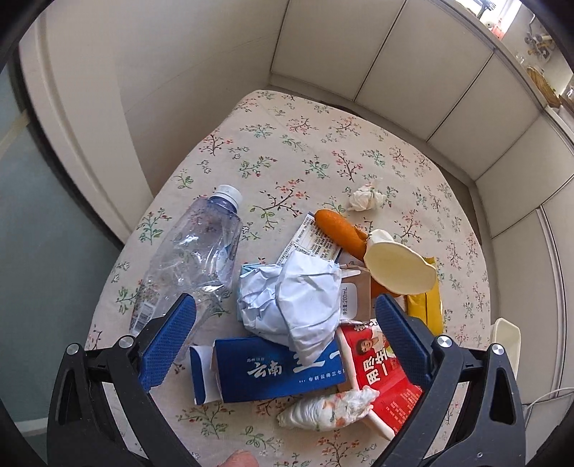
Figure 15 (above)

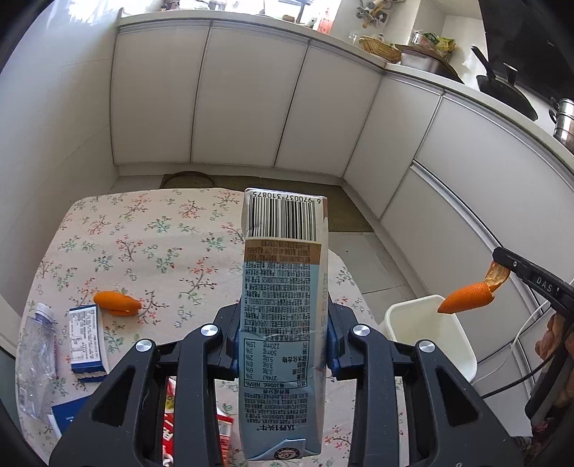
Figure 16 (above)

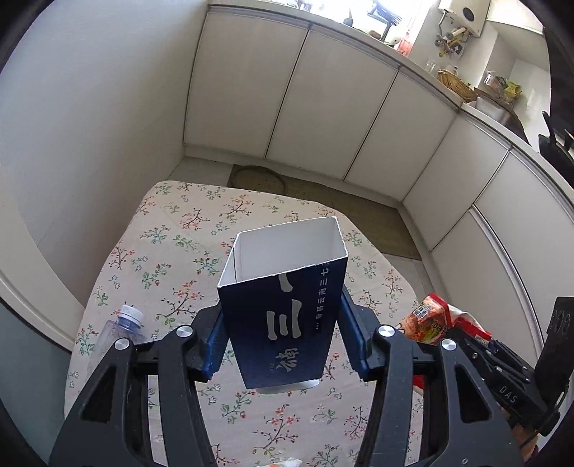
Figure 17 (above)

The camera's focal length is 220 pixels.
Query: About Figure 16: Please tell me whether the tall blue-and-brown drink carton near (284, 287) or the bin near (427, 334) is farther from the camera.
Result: The bin
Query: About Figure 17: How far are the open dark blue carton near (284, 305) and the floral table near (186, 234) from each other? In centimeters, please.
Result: 31.0 centimetres
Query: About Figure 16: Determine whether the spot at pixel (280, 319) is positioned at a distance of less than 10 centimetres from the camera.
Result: Yes
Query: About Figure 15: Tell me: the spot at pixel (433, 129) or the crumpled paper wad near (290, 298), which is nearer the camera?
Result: The crumpled paper wad near (290, 298)
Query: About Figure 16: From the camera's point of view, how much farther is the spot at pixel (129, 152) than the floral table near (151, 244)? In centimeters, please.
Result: 44.5 centimetres
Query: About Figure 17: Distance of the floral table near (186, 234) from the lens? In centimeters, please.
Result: 35.1 centimetres
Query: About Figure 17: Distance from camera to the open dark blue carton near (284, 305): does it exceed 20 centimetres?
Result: No
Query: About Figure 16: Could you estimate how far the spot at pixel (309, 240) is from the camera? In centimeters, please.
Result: 8.4 centimetres
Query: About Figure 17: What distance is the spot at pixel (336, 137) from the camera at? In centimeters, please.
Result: 89.4 centimetres
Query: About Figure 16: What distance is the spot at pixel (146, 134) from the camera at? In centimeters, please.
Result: 74.0 centimetres
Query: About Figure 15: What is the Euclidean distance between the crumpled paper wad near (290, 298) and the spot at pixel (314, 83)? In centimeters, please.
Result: 98.2 centimetres
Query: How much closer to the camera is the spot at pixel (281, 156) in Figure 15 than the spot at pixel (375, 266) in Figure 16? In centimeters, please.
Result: 53.9 centimetres
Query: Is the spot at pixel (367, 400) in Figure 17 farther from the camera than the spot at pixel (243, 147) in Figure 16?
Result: No
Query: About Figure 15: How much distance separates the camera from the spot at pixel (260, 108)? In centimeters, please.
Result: 35.4 centimetres
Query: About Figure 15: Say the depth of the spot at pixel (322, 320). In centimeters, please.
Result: 12.8 centimetres
